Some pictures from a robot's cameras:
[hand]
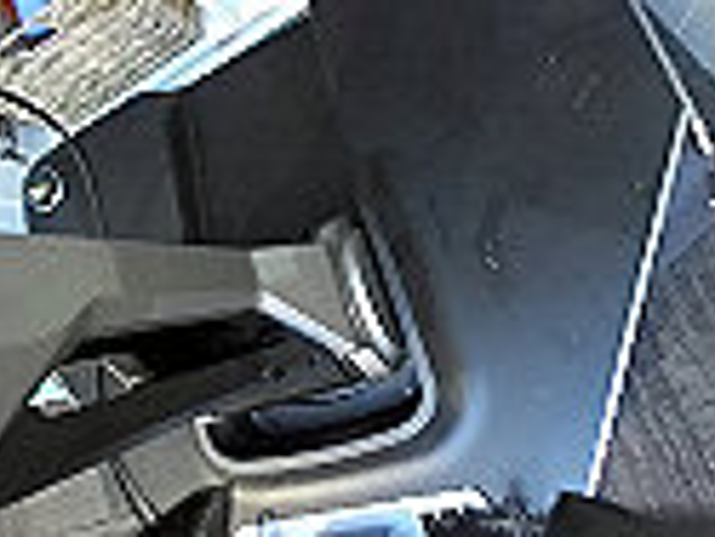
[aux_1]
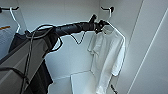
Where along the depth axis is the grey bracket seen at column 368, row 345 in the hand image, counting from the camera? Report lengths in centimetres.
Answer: Approx. 33.8 centimeters
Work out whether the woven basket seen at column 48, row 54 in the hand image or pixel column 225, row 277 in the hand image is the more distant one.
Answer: The woven basket seen at column 48, row 54 in the hand image
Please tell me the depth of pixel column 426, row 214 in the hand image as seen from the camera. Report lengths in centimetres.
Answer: Approx. 41.3 centimeters
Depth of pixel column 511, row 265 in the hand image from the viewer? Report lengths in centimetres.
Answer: Approx. 38.7 centimeters
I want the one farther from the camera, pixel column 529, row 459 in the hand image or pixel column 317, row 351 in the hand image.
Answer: Pixel column 529, row 459 in the hand image
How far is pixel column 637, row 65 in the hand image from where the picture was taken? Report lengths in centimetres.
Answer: Approx. 37.8 centimeters
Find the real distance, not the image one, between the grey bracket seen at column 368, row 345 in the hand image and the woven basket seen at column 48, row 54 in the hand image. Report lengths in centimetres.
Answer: Approx. 58.8 centimeters
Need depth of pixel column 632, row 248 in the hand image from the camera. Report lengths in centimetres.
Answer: Approx. 36.6 centimeters
